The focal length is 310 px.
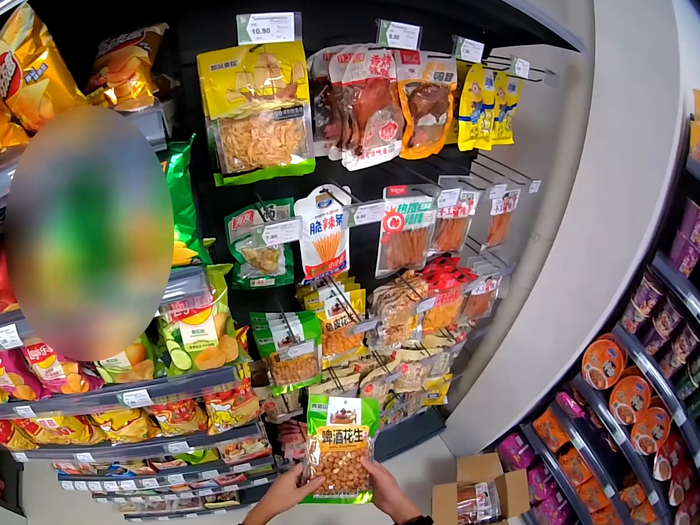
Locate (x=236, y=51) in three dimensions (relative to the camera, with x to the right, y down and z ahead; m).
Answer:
(-0.164, -0.337, 0.382)

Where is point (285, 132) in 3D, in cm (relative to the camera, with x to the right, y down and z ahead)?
(-10.1, -21.7, 47.5)

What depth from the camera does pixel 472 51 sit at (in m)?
0.435

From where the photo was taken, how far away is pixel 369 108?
1.620 feet

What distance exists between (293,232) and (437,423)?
1.420 meters

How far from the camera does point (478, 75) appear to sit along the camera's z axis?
0.592 meters

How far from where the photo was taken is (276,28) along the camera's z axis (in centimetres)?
29.3

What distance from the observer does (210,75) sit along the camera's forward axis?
15.08 inches

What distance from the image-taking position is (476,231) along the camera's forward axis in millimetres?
875

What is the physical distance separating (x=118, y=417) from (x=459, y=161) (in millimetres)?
1193

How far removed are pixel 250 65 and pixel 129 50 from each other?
194mm

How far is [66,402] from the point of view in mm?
377

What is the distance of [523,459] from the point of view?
1162 millimetres

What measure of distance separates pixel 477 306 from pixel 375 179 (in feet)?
1.933

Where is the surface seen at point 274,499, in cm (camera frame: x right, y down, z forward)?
(-11.6, 43.1, 42.9)

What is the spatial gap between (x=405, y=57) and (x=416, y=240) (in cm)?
43.4

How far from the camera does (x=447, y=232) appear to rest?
847mm
